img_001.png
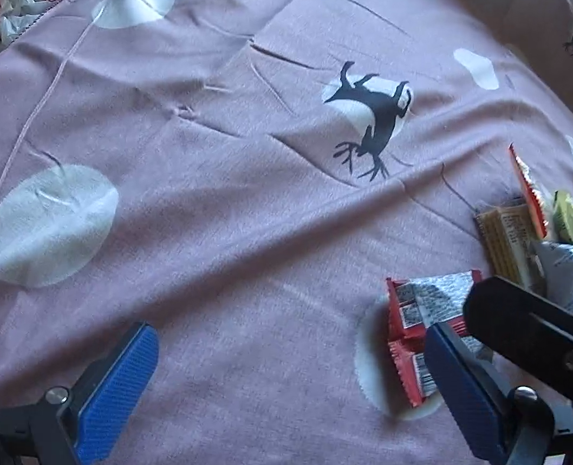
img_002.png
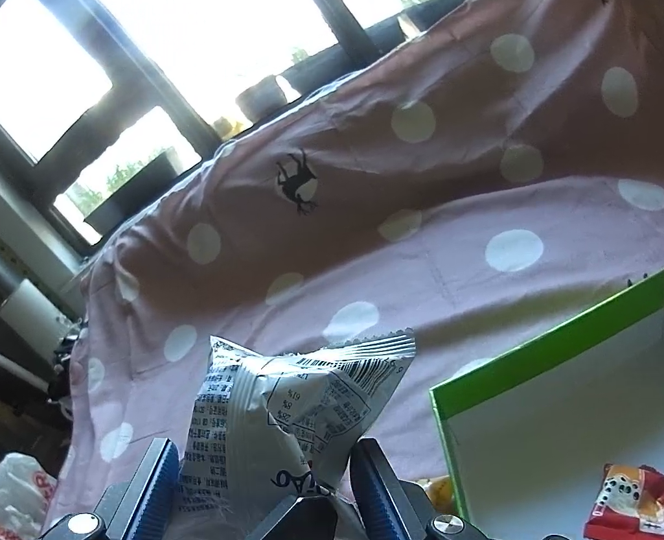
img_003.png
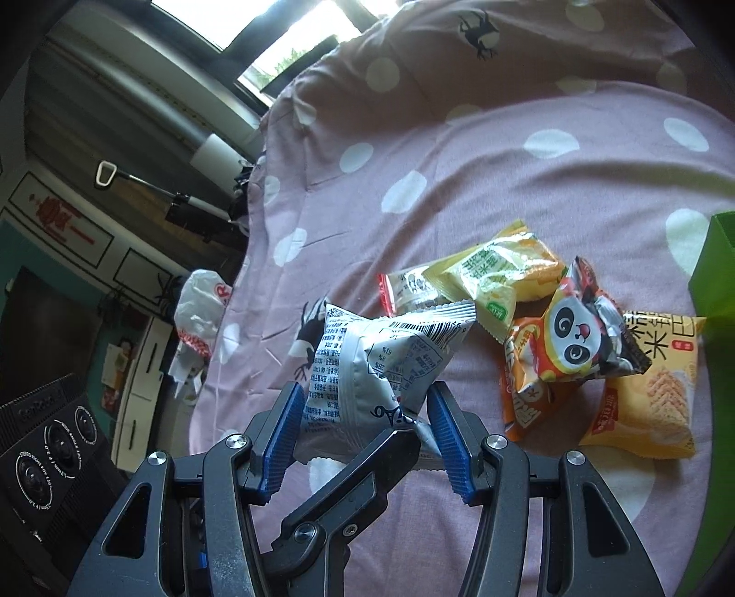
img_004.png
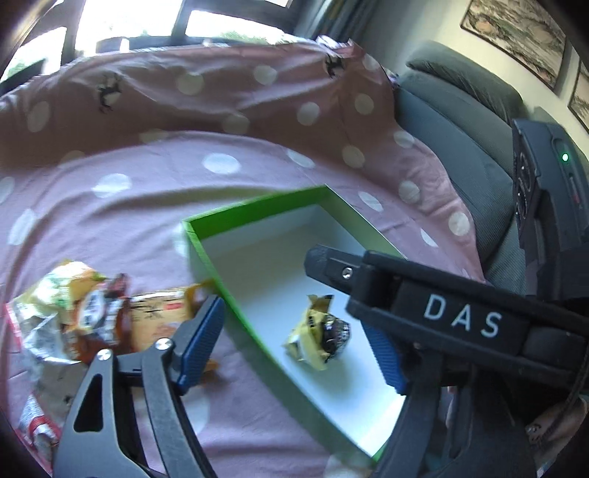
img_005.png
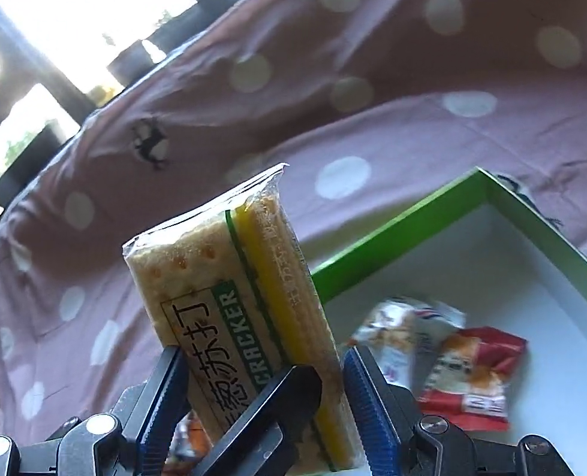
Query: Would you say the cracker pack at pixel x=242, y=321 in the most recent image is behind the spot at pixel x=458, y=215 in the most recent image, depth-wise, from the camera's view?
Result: no
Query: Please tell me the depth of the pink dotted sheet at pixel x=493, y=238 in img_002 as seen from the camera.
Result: 17.0 inches
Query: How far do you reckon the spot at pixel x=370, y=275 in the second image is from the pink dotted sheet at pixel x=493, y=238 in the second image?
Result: 6.4 inches
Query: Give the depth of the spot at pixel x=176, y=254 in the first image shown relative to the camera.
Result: 5.2 inches
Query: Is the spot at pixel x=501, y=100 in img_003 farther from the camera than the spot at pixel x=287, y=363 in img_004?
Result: yes
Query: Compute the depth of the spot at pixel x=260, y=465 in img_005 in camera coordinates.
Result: 2.9 inches
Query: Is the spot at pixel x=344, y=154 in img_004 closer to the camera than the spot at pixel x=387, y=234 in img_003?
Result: no
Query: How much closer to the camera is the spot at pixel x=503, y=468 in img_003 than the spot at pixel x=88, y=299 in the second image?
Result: 26.1 inches
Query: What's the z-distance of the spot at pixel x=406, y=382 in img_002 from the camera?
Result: 13.7 inches
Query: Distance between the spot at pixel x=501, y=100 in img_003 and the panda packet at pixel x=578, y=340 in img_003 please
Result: 15.5 inches
